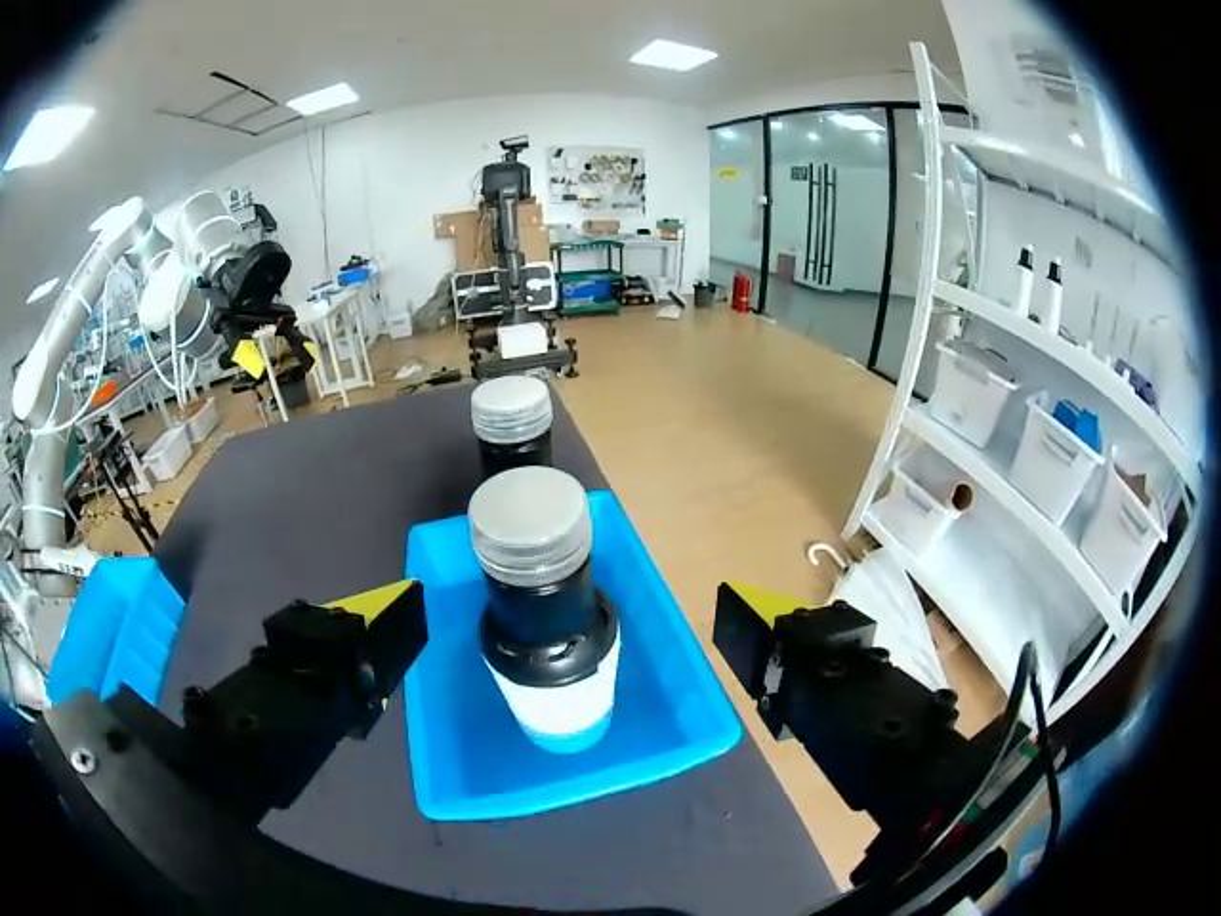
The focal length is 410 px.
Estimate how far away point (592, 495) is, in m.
0.328
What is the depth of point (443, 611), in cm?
30.3
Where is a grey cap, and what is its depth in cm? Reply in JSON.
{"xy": [531, 529], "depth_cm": 11.9}
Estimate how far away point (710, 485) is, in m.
1.658
